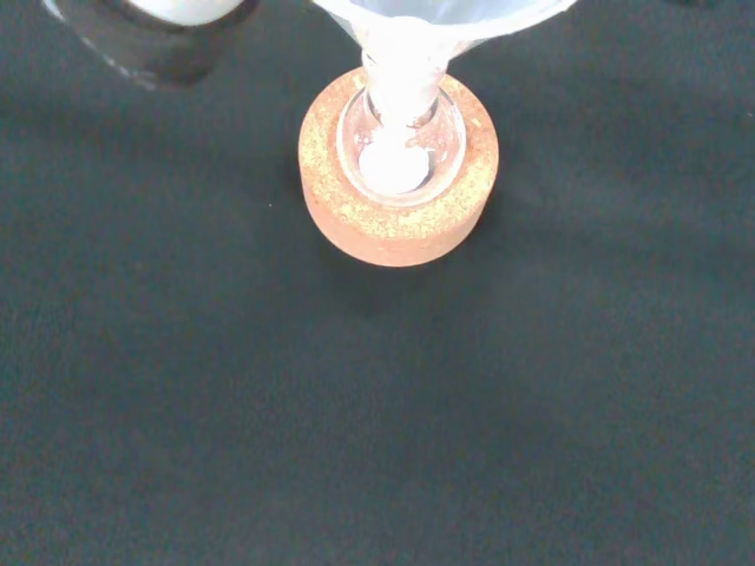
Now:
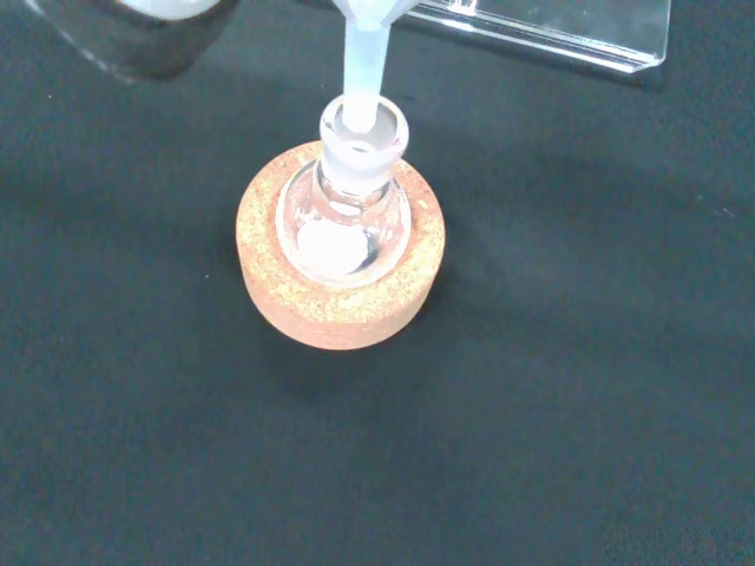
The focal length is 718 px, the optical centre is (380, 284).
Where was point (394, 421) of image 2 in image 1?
[453, 336]
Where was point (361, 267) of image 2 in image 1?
[421, 184]
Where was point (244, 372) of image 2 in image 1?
[309, 292]
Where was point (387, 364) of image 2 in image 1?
[444, 283]
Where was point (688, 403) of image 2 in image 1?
[739, 316]
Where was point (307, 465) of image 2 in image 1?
[372, 377]
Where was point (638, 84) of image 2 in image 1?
[688, 1]
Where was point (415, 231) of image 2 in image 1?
[470, 149]
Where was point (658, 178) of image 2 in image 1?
[710, 97]
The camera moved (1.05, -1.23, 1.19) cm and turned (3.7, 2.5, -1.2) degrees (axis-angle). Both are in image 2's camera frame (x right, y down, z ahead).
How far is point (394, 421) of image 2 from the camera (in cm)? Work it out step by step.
In image 1: (453, 336)
Lens distortion: small
With the camera's turn undone = (453, 336) rotated by (-3.7, -2.5, 1.2) degrees = (420, 384)
Parallax in y = 384 − 421 = -37 px
Pixels from centre = 384 − 284 = 100 px
Depth = (focal length × move down − pixels from centre × move ahead) ÷ parallax = (718 × (-1.23) − 100 × 1.19) ÷ (-37) = (-883.14 − 119) ÷ (-37) = -1002.14 ÷ (-37) = 27.1 cm
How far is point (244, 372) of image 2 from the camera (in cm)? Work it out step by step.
In image 1: (309, 292)
Lens distortion: small
With the camera's turn undone = (309, 292) rotated by (-3.7, -2.5, 1.2) degrees = (276, 337)
Parallax in y = 337 − 372 = -35 px
Pixels from centre = 337 − 284 = 53 px
Depth = (focal length × move down − pixels from centre × move ahead) ÷ parallax = (718 × (-1.23) − 53 × 1.19) ÷ (-35) = (-883.14 − 63.07) ÷ (-35) = -946.21 ÷ (-35) = 27.0 cm
